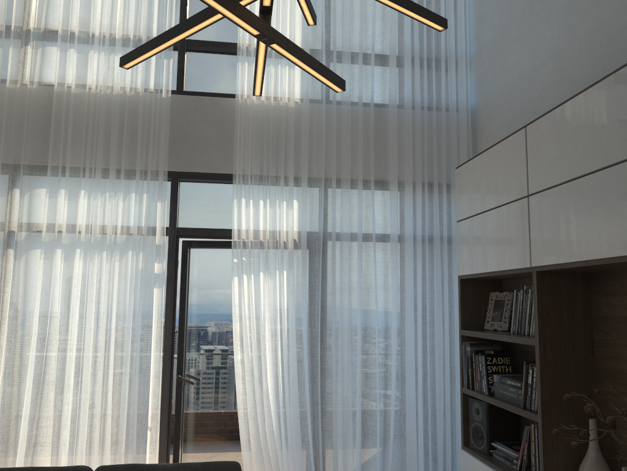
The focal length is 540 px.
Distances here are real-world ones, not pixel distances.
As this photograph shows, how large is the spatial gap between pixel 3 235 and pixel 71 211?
1.60 feet

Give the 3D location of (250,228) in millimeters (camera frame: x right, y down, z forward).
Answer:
(-470, -52, 4027)

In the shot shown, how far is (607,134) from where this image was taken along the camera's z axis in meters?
2.34

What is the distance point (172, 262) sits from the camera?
164 inches

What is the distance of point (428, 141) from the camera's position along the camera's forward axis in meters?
4.48

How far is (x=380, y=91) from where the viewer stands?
450cm

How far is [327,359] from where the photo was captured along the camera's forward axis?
161 inches

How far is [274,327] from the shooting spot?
3.93 meters

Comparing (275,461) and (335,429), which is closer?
(275,461)

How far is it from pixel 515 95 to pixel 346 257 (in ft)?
5.48

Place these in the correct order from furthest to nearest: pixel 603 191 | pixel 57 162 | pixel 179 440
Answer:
pixel 179 440 → pixel 57 162 → pixel 603 191

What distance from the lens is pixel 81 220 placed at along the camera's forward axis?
159 inches

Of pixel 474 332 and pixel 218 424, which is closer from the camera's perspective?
pixel 474 332

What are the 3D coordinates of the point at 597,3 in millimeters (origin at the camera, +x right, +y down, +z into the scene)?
(1551, -1260, 2961)

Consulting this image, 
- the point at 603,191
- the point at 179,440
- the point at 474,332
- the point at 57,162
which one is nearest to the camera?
the point at 603,191

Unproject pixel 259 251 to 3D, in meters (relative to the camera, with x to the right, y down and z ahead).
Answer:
(-0.41, 0.12, 4.13)

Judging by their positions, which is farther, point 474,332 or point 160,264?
point 160,264

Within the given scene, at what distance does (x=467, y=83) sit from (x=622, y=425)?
9.29 feet

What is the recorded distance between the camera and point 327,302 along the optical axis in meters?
4.13

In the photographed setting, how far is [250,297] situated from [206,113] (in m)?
1.51

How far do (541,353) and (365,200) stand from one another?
6.16 feet

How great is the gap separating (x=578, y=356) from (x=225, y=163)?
2786 mm

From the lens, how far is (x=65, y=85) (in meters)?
4.01
